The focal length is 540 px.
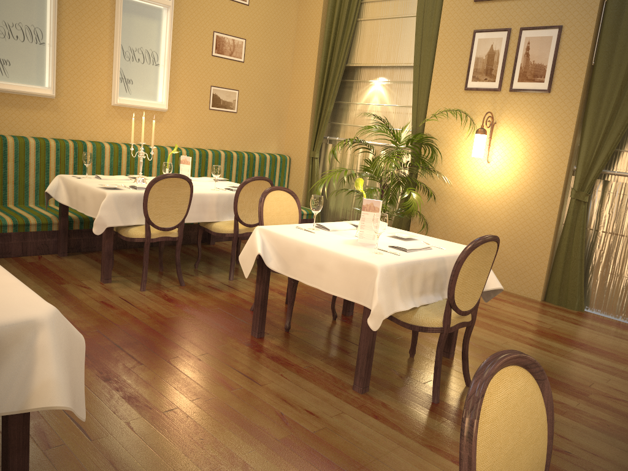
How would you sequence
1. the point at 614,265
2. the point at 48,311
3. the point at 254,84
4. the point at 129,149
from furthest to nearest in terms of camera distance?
the point at 254,84 → the point at 129,149 → the point at 614,265 → the point at 48,311

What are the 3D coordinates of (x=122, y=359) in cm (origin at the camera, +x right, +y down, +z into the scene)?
(-109, 71, 310)

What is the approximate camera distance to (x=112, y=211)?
424cm

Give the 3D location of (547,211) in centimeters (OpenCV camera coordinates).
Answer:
(228, -23, 530)

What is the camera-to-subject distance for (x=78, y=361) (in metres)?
1.81

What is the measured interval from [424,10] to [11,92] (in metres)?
4.45

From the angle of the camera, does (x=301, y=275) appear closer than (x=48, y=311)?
No

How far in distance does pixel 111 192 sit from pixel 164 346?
1.54 meters

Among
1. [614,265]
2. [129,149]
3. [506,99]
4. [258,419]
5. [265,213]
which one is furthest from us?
[129,149]

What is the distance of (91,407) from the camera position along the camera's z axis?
257 centimetres

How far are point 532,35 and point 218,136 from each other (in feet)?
12.7

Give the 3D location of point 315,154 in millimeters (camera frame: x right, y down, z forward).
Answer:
(21, -1114, 7516)

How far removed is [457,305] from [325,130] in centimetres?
486

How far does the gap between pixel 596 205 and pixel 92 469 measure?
15.8ft

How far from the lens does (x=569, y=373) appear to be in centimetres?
365

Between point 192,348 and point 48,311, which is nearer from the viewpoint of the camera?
point 48,311

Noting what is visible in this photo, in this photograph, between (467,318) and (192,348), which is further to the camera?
(192,348)

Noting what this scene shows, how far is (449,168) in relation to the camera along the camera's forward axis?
6.04m

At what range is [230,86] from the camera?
704 cm

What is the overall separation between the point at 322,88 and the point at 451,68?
198cm

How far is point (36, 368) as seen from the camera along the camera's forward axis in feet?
5.18

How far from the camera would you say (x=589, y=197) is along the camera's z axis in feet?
17.1

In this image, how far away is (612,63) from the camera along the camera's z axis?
486 cm
